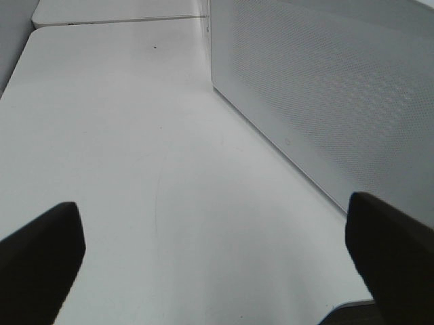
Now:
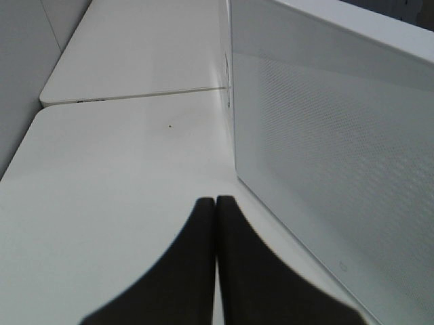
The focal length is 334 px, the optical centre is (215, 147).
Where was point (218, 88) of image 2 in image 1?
[198, 16]
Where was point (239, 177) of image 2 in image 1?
[214, 86]
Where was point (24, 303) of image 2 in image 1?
[40, 173]
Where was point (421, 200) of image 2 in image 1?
[334, 74]
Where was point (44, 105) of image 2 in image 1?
[37, 27]
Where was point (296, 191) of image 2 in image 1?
[257, 90]
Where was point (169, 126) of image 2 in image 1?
[154, 47]
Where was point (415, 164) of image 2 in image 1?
[330, 47]
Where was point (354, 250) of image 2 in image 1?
[295, 128]
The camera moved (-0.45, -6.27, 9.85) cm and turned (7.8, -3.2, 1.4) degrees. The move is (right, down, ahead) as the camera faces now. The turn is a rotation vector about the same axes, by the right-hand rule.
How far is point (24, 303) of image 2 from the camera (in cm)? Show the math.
Match in image 1: (40, 173)
Lens distortion: small
Corrected for the turn = (40, 173) rotated by (-7.8, 3.2, -1.4) degrees = (61, 222)
Disparity in y = 222 - 303 = -81 px
Pixels from centre = 222 - 147 = 75 px
Depth = (focal length * move down - pixels from centre * move ahead) / disparity = (334 * (-6.27) - 75 * 9.85) / (-81) = (-2094.18 - 738.75) / (-81) = -2832.93 / (-81) = 35.0 cm
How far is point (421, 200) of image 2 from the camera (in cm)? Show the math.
Match in image 1: (334, 74)
Lens distortion: small
Corrected for the turn = (334, 74) rotated by (-7.8, 3.2, -1.4) degrees = (351, 116)
Disparity in y = 116 - 200 = -84 px
Pixels from centre = 116 - 147 = -31 px
Depth = (focal length * move down - pixels from centre * move ahead) / disparity = (334 * (-6.27) - (-31) * 9.85) / (-84) = (-2094.18 - (-305.35)) / (-84) = -1788.83 / (-84) = 21.3 cm
